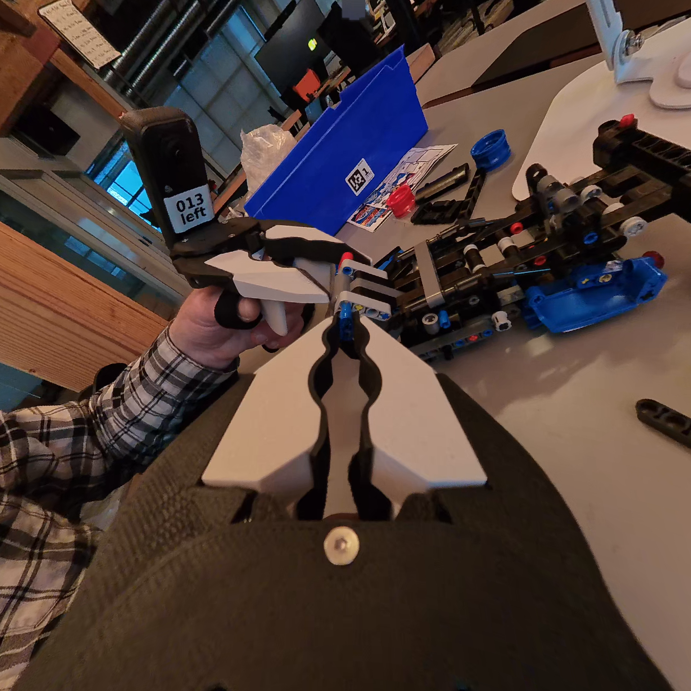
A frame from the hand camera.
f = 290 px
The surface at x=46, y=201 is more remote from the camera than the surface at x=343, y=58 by 131cm.
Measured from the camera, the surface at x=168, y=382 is 28cm away.
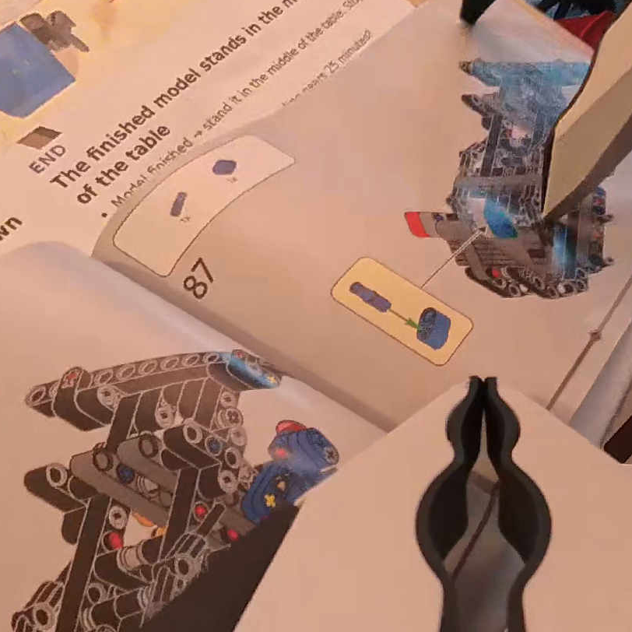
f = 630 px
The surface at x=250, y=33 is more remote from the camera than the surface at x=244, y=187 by 5cm.
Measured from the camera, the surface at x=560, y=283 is 17cm away.
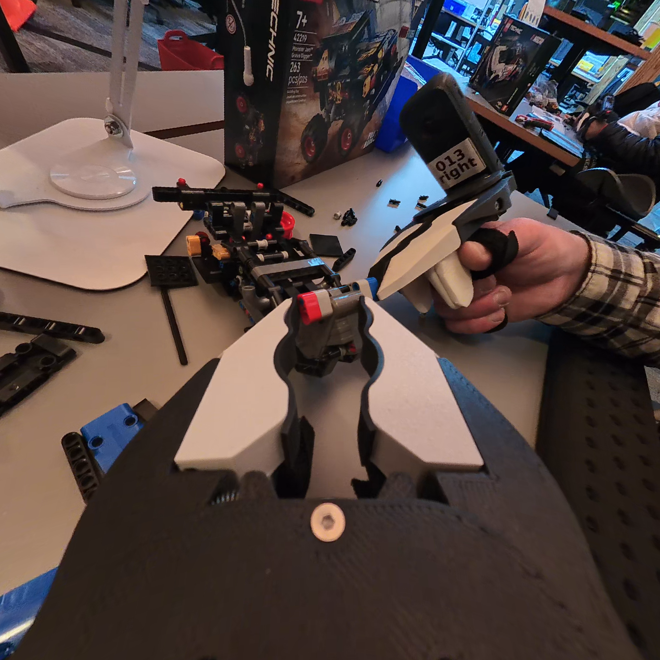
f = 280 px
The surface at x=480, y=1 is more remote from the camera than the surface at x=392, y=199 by 340cm.
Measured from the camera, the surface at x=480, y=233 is 19cm away.
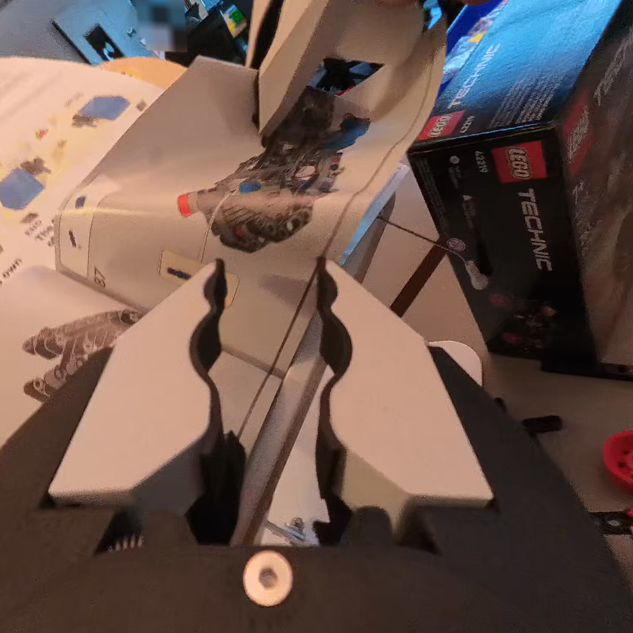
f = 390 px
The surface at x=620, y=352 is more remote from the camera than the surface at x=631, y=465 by 5cm.
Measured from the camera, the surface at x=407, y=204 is 52cm away.
